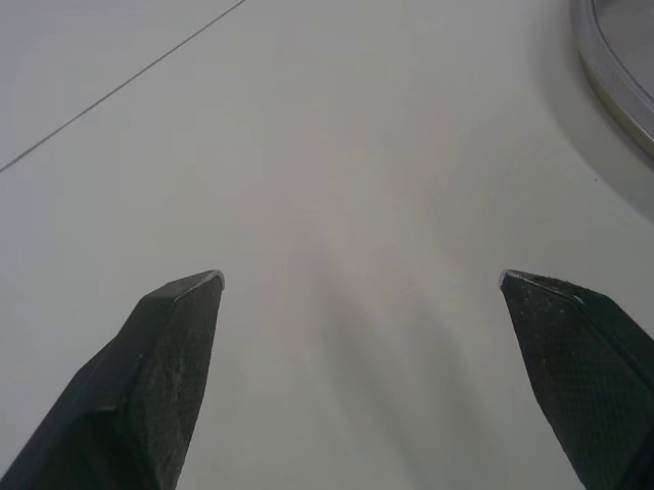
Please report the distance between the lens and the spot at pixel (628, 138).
Estimated at 145 millimeters.

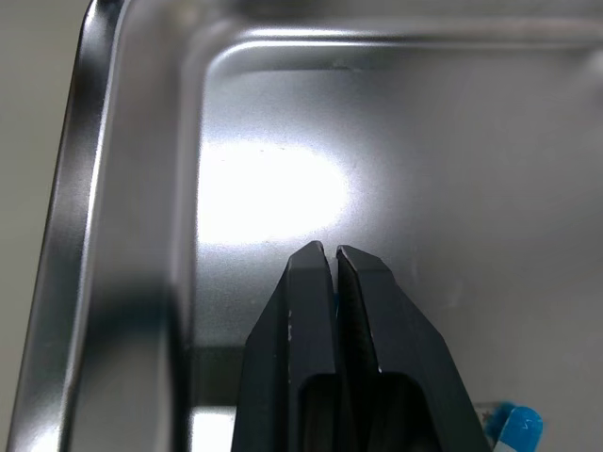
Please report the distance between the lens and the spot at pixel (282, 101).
Estimated at 122 millimeters.

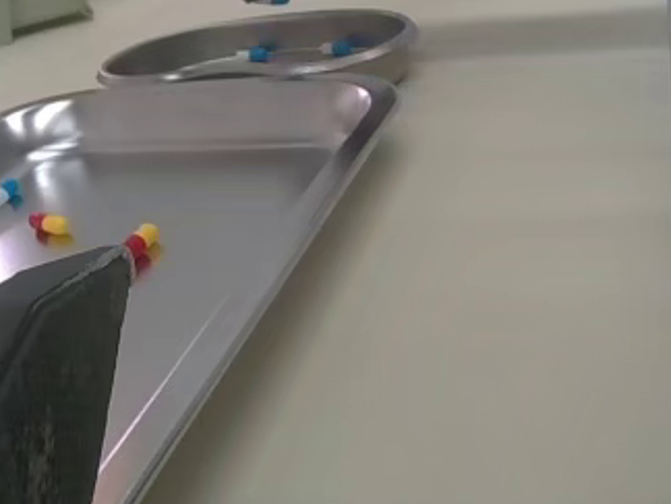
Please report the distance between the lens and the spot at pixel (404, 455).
Estimated at 182 millimeters.

